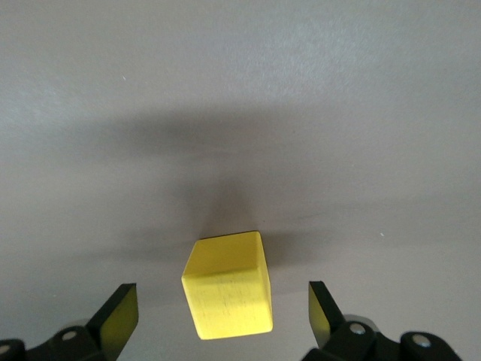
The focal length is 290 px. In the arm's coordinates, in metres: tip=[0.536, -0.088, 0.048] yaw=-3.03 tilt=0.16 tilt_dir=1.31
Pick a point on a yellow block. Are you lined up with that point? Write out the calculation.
Yellow block: at (226, 283)
Going straight down, the gripper lands at: (223, 283)
Error right in the picture ≈ 0.002 m
Error up in the picture ≈ 0.000 m
Picture right, in the arm's axes = (cos(yaw), sin(yaw)) = (cos(-3.03), sin(-3.03)) = (-0.994, -0.111)
Picture up, in the arm's axes = (-sin(yaw), cos(yaw)) = (0.111, -0.994)
Move = error right × picture right + error up × picture up = 0.002 × (-0.994, -0.111) + 0.000 × (0.111, -0.994) = (-0.002, 0.000) m
Goal = tip + move = (0.536, -0.088) + (-0.002, 0.000) = (0.534, -0.088) m
Length of the move = √((-0.002)² + 0.000²) = 0.002 m
Lined up (within 0.02 m)? 0.002 < 0.02, so yes
